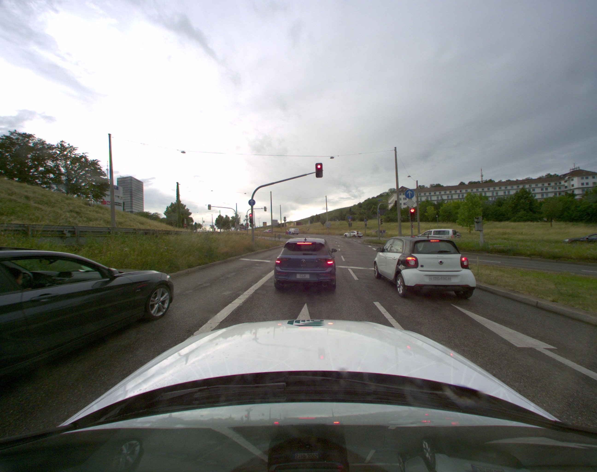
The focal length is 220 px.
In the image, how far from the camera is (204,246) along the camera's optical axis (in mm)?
11522

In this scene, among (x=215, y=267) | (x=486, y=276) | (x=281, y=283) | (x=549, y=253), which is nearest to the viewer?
(x=281, y=283)

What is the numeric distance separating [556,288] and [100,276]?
9637 mm

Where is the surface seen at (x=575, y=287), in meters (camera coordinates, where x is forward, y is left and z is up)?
(6.21, -7.60, -1.45)

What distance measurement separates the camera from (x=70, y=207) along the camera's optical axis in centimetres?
2607

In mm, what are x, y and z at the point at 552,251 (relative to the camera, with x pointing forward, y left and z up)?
(14603, -16356, -1061)

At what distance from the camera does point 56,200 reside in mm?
26749

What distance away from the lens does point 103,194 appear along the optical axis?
130ft

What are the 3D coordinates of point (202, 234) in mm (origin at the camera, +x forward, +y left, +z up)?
(13003, 5836, 1)

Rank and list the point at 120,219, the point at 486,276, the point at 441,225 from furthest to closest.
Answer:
the point at 441,225
the point at 120,219
the point at 486,276

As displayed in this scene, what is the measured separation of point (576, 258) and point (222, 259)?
21054 mm

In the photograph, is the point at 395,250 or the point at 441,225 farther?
the point at 441,225

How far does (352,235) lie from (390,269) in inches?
1558

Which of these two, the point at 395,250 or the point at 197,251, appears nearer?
the point at 395,250

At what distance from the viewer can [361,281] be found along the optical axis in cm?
752

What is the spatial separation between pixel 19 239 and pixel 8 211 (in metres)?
21.7

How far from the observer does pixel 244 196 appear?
19.1 m

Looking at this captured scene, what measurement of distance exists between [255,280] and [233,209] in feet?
127

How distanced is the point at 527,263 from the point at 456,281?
41.1ft

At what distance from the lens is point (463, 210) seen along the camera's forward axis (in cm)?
3884

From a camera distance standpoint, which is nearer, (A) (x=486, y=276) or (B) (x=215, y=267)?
(A) (x=486, y=276)

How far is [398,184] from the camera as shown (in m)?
28.4

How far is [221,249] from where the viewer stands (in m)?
12.3
